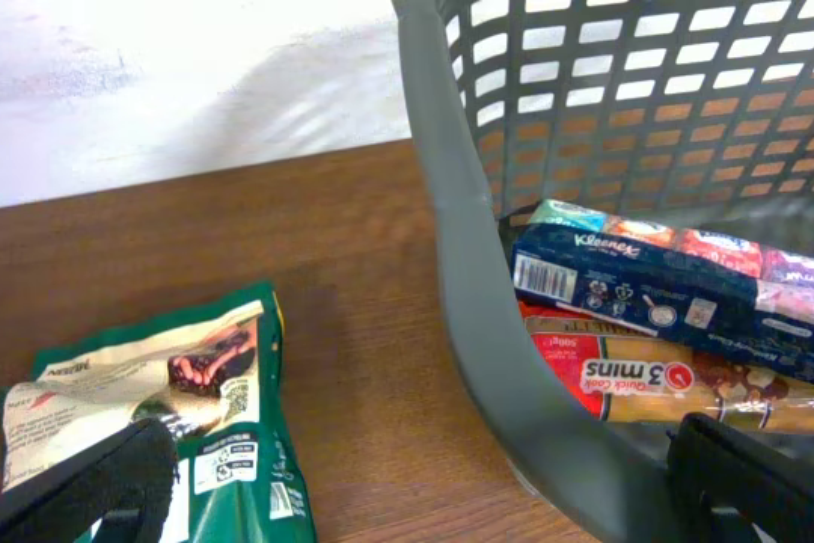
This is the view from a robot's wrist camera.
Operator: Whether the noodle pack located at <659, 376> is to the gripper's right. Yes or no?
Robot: Yes.
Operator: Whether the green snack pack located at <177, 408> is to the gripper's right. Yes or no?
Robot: No.
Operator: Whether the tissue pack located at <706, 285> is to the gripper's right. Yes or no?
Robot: Yes.
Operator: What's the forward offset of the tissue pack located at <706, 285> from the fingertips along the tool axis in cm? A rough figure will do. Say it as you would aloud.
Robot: Twenty-one centimetres.
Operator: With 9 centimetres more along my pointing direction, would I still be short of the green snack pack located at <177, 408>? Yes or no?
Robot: Yes.
